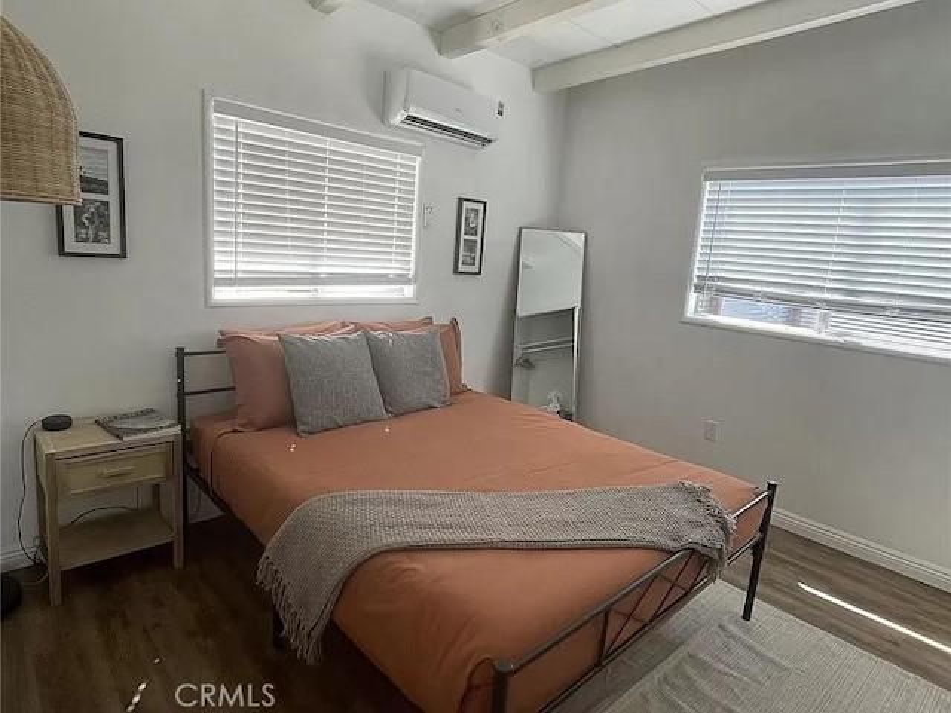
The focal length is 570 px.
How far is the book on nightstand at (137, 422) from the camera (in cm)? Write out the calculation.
Endpoints: (94, 421), (179, 430)
True size ≈ 34.4 cm
Size in pixels = √((179 − 94)² + (430 − 421)²) = 85 px
Distance = focal length × true size / size in pixels = 570 × 34.4 / 85 = 230.7 cm
